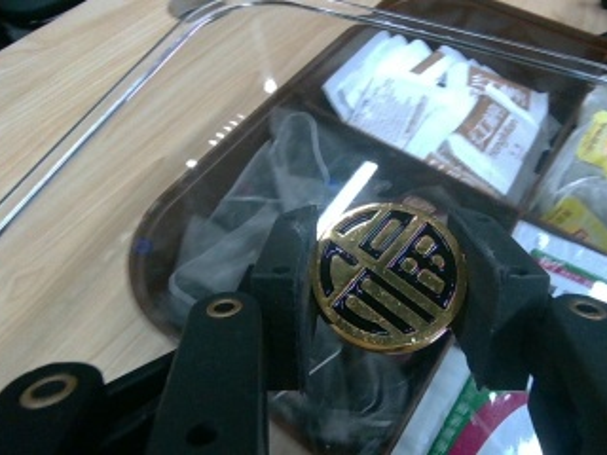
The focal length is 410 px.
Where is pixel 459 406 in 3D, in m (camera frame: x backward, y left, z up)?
(-0.138, -0.054, -0.063)

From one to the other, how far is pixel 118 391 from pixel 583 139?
240 mm

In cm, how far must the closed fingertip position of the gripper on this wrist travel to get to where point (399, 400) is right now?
6.4

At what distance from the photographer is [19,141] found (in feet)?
0.947

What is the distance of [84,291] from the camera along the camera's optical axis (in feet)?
0.749

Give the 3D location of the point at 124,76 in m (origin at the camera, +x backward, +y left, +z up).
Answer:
(-0.314, 0.131, 0.111)

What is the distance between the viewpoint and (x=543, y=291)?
7.2 cm

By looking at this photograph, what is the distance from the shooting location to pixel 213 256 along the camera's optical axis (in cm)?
16.9

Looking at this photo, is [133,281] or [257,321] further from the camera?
[133,281]

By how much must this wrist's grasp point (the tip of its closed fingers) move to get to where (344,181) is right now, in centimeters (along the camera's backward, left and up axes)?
(-8.4, 0.1, 2.9)

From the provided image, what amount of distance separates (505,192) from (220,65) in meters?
0.226

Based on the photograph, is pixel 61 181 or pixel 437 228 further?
pixel 61 181

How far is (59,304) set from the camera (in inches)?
8.89

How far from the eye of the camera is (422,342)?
0.272 ft

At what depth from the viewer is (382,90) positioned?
9.28 inches

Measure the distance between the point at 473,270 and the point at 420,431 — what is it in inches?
3.30

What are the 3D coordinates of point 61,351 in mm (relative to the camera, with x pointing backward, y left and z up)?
(-213, 118, -61)

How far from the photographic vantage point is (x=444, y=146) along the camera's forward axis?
20.6 cm

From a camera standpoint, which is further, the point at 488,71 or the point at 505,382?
the point at 488,71

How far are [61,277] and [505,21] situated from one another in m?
0.292

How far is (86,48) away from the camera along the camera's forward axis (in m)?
0.336

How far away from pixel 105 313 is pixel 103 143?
0.121 metres

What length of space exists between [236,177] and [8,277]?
14.5cm

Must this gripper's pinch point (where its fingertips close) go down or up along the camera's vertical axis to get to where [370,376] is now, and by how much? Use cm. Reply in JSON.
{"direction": "down", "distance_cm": 4.7}

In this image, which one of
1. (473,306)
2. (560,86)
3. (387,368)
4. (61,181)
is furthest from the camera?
(61,181)

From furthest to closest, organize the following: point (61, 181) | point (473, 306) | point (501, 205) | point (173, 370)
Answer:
point (61, 181) → point (501, 205) → point (473, 306) → point (173, 370)

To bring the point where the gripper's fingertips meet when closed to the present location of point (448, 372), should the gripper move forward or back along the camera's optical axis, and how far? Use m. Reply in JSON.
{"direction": "forward", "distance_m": 0.032}
